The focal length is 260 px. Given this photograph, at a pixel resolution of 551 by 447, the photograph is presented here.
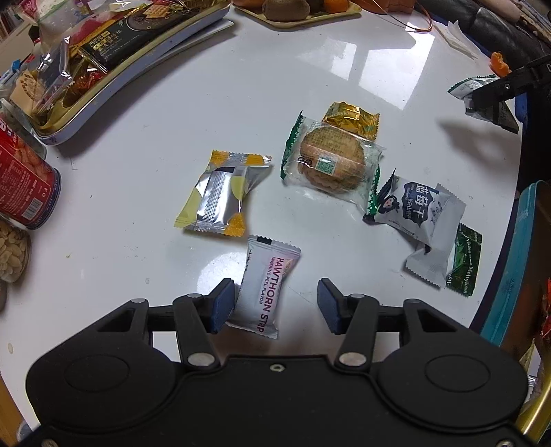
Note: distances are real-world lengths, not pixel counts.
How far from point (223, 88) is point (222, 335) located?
0.234 metres

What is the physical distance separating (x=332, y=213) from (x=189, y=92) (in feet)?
0.644

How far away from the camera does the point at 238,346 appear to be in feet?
0.528

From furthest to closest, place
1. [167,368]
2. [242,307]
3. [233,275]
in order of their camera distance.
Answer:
[233,275]
[242,307]
[167,368]

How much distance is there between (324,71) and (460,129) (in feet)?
0.586

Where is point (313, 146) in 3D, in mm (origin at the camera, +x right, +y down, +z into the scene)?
(27, -59, 190)

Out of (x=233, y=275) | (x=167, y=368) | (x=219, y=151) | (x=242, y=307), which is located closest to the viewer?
(x=167, y=368)

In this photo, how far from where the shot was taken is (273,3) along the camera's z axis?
0.814 ft

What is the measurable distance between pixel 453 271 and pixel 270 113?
0.215 meters

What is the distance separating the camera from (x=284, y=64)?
0.256 meters

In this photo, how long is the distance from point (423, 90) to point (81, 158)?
0.413m

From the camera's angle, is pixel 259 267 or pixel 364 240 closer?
pixel 259 267

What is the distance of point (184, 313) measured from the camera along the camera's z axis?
8.2 centimetres

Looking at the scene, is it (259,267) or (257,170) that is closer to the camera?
(259,267)

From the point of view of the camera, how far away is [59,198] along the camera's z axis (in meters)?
0.196

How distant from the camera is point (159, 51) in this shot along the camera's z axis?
221 mm

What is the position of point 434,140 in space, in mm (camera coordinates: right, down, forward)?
(166, -88, 226)

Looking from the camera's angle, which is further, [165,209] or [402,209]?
[165,209]

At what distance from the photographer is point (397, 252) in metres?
0.185

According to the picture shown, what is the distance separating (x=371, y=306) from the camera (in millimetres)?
89

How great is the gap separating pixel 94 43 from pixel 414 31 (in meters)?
0.500

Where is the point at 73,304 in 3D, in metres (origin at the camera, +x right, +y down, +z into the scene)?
(-0.180, 0.071, 0.163)

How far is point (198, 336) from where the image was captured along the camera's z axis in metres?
0.070
